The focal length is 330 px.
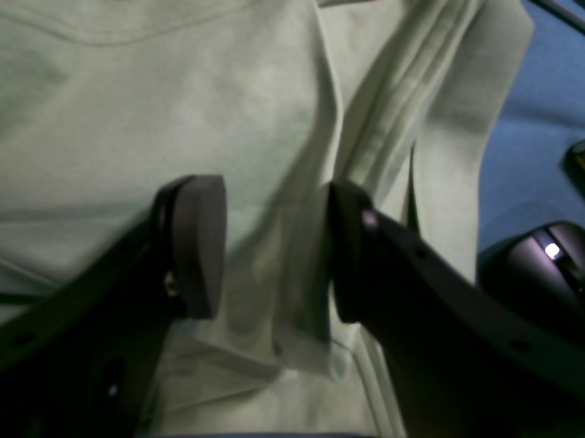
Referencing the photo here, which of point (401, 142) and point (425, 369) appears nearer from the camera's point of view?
point (425, 369)

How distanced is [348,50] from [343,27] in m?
0.01

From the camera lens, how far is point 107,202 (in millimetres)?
106

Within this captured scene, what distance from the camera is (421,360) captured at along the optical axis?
0.233 ft

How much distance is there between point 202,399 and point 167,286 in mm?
79

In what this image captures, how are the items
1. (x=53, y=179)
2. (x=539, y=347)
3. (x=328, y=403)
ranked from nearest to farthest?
(x=539, y=347) → (x=53, y=179) → (x=328, y=403)

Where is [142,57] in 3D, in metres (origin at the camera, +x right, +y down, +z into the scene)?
(-0.056, -0.060, 0.120)

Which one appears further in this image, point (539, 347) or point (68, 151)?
point (68, 151)

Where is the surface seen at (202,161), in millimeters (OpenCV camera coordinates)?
(-31, -20, 112)

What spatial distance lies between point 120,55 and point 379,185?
0.11 meters

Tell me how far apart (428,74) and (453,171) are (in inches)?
2.12

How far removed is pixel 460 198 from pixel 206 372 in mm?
140

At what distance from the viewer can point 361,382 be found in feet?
0.48

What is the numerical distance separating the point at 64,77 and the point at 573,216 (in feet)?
0.83

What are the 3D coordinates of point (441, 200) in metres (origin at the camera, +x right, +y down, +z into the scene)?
(0.070, -0.009, 0.162)

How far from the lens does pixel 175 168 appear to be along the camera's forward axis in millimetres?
110

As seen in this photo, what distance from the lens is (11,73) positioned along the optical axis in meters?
0.11

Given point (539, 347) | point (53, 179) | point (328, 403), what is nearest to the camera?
point (539, 347)

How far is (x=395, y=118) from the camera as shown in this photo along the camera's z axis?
5.12 inches

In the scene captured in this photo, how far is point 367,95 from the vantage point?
0.13 meters

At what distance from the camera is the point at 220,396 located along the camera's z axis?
14.0 cm

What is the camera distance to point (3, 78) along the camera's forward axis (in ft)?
0.37

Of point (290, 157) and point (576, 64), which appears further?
point (576, 64)
